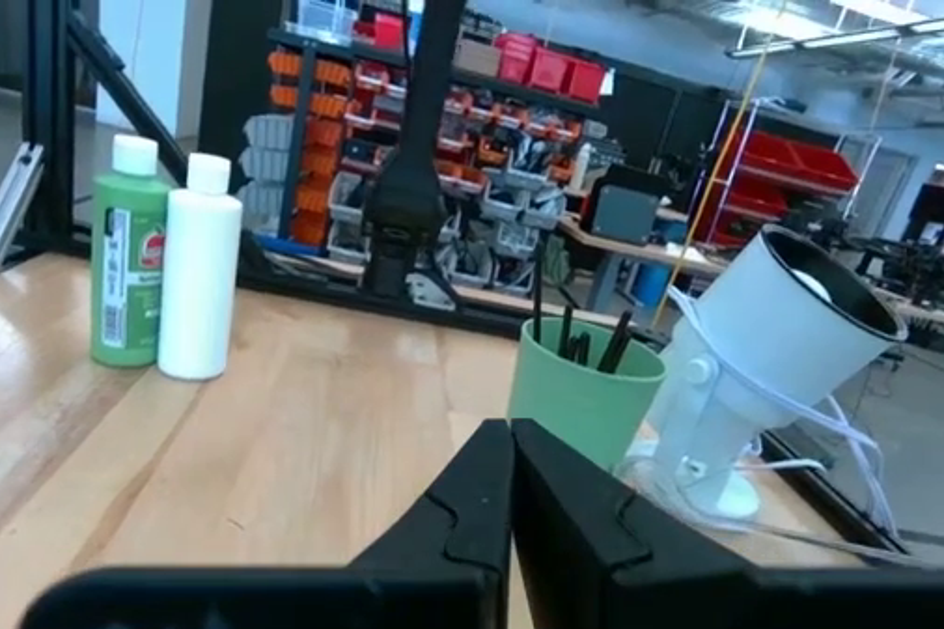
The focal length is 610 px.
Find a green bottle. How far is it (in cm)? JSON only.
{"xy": [131, 189], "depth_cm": 39.3}
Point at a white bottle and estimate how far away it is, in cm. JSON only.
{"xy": [202, 245], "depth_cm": 41.8}
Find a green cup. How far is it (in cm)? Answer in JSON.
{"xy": [586, 404], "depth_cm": 32.3}
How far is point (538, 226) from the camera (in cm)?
219.7
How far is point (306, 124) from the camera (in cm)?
240.3
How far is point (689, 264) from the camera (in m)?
2.18
